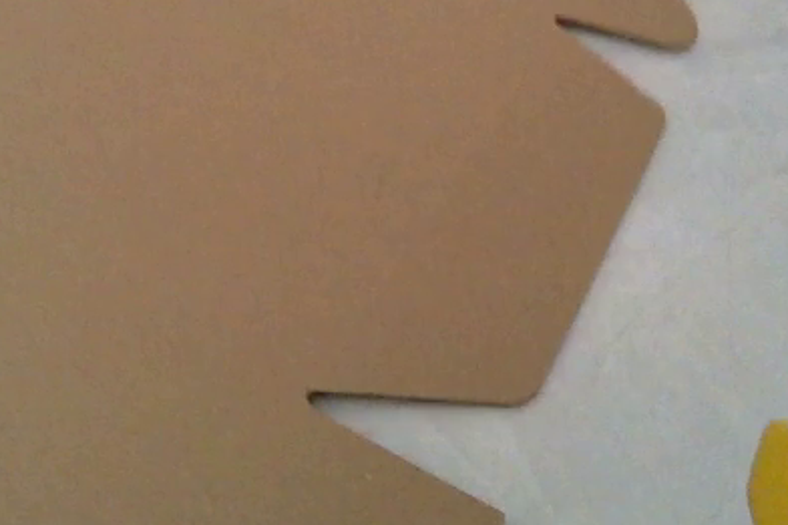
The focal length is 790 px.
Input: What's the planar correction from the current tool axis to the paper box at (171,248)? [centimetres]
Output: Move the gripper 5.4 centimetres to the left and 5.4 centimetres down.
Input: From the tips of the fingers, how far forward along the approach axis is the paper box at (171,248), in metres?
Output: 0.135 metres more.
